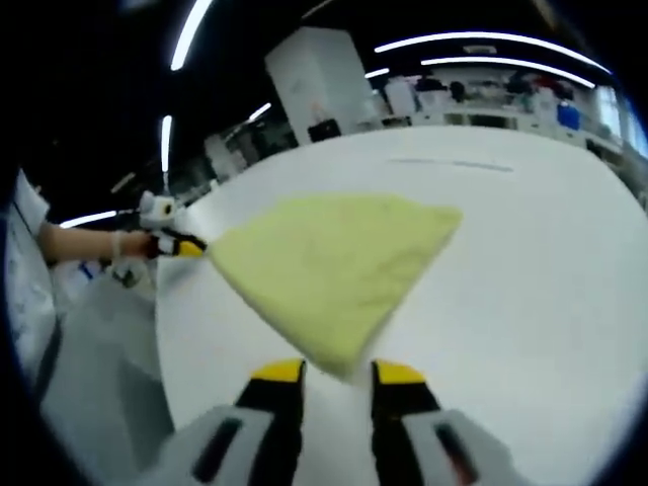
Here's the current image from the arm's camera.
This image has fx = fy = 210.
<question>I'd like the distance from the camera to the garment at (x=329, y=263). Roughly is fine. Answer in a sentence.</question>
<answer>It's roughly 0.2 m from the lens.</answer>
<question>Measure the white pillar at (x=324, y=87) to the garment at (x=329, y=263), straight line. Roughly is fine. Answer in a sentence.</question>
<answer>It comes to 2.9 m.</answer>
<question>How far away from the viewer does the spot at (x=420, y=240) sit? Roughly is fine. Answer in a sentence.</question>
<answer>The depth is 0.2 m.</answer>
